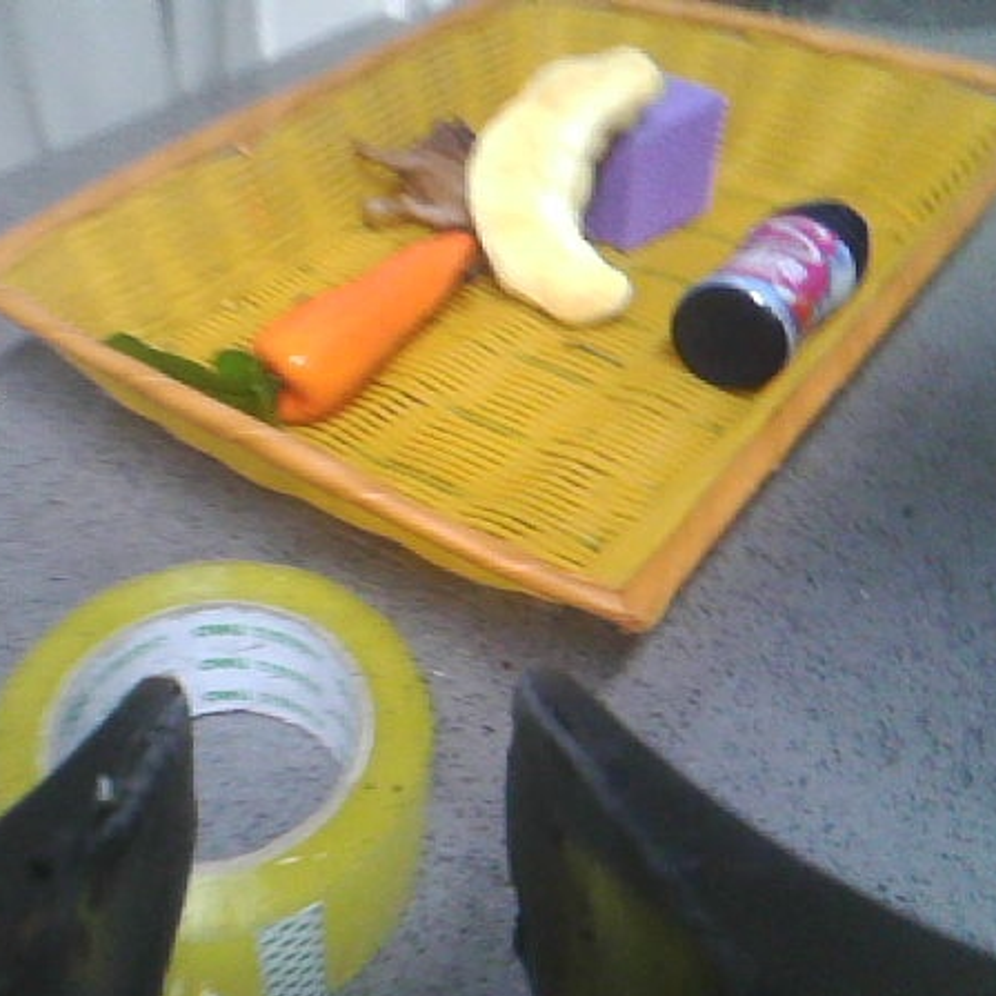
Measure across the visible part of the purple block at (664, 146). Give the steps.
Physical size ≈ 7.5 cm
Endpoints: (639, 242), (682, 81)
Size in pixels = sqrt((682 - 639)^2 + (242 - 81)^2) = 167 px
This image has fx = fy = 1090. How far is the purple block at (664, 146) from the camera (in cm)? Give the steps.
Distance = focal length * physical size / size in pixels = 1090 * 7.5 / 167 = 49.0 cm
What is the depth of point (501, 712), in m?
0.34
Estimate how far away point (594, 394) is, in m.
0.44
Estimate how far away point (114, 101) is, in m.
0.66
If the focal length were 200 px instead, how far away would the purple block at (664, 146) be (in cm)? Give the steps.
Distance = focal length * physical size / size in pixels = 200 * 7.5 / 167 = 9.0 cm
